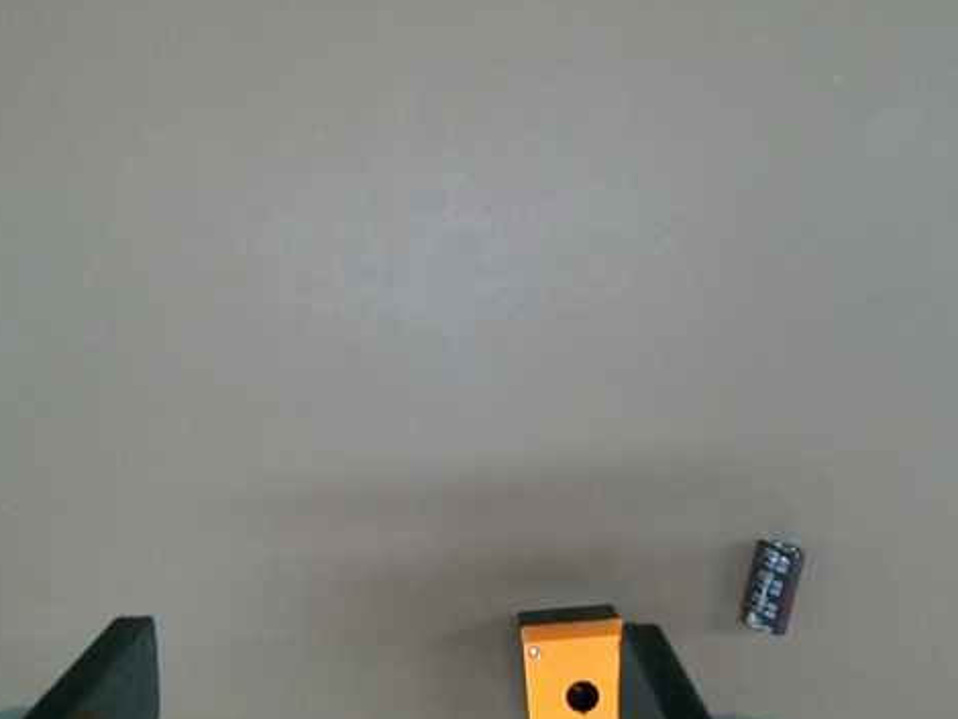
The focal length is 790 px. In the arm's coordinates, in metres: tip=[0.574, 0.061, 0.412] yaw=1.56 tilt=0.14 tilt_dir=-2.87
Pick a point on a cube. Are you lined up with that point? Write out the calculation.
Cube: pixel (577, 687)
Going straight down, the gripper lands at: (450, 445)
Offset right in the image ≈ 0.086 m
Offset up in the image ≈ -0.159 m
Image right, in the arm's axes = (cos(yaw), sin(yaw)) = (cos(1.56), sin(1.56)) = (0.011, 1.000)
Image up, in the arm's axes = (-sin(yaw), cos(yaw)) = (-1.000, 0.011)
Move = offset right × image right + offset up × image up = 0.086 × (0.011, 1.000) + (-0.159) × (-1.000, 0.011) = (0.160, 0.084) m
New position = tip + move = (0.574, 0.061) + (0.160, 0.084) = (0.734, 0.145) m
Distance to move = √(0.160² + 0.084²) = 0.181 m
Lined up (within 0.02 m)? 0.181 ≥ 0.02, so no
